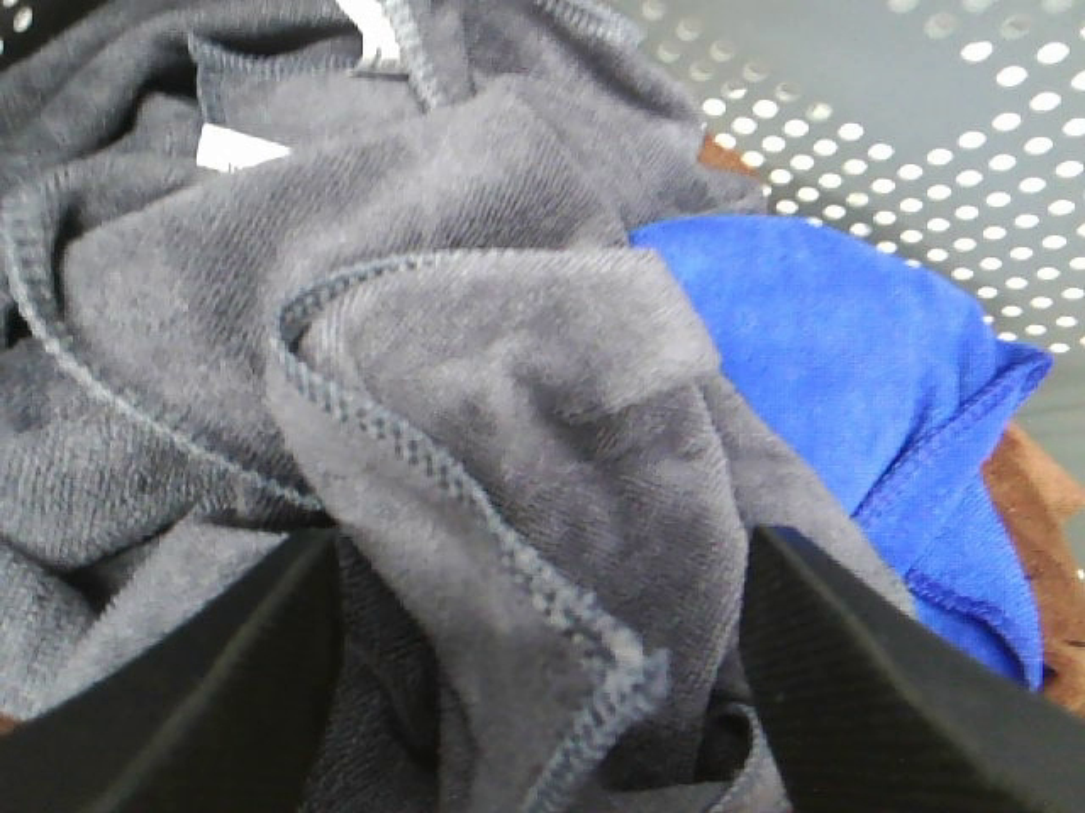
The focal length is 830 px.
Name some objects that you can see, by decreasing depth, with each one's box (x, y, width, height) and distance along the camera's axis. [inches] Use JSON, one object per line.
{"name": "brown cloth", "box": [983, 425, 102, 291], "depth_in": 9.6}
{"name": "brown cloth", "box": [698, 136, 58, 40], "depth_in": 9.3}
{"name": "blue cloth", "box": [632, 217, 419, 471], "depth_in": 8.6}
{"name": "gray cloth", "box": [0, 0, 907, 813], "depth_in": 6.1}

